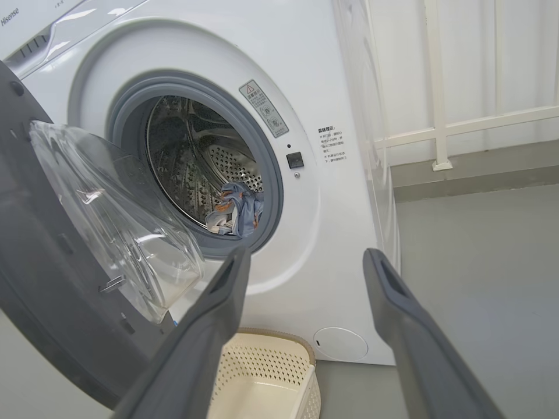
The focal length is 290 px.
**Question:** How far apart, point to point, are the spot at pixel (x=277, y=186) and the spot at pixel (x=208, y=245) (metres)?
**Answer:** 0.220

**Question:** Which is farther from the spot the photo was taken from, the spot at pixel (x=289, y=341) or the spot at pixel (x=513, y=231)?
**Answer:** spot at pixel (x=513, y=231)

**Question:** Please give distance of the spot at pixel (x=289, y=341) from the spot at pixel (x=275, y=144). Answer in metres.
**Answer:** 0.354

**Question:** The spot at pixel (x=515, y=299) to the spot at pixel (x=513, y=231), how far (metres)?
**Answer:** 0.289

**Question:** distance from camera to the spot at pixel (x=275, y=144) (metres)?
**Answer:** 0.403

